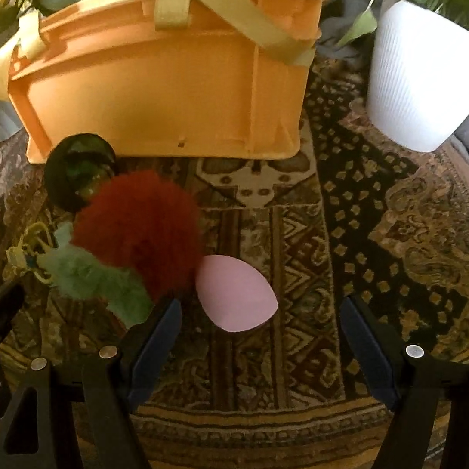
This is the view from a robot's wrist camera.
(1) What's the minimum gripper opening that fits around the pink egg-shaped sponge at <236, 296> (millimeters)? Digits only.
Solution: 37
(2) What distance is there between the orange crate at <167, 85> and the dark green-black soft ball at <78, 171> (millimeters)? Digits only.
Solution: 88
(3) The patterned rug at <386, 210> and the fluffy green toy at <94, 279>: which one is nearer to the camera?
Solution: fluffy green toy
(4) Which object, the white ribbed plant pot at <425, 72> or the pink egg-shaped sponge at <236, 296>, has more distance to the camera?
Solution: white ribbed plant pot
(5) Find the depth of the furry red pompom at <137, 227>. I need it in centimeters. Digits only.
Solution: 11.8
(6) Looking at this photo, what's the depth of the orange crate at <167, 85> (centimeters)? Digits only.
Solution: 16.5
